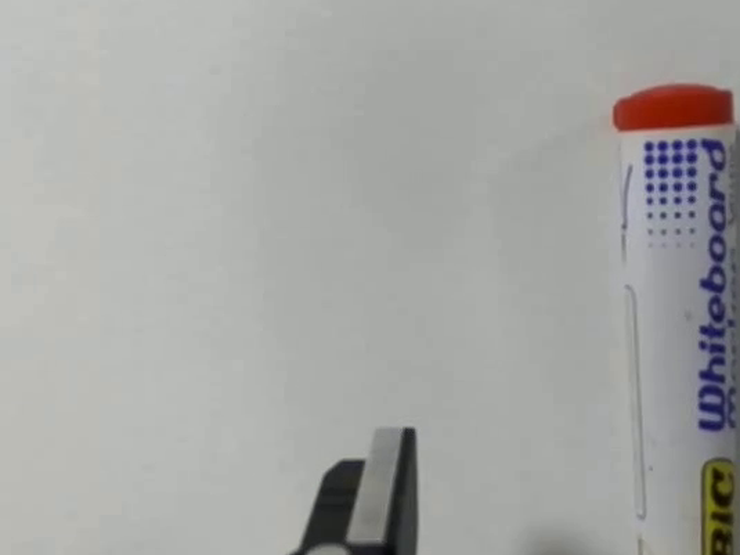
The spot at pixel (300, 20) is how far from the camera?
~0.193 m
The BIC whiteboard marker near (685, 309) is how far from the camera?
~0.167 m
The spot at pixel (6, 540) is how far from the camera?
~0.221 m
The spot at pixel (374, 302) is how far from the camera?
~0.198 m
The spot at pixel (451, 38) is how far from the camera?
~0.188 m
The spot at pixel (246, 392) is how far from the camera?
~0.206 m
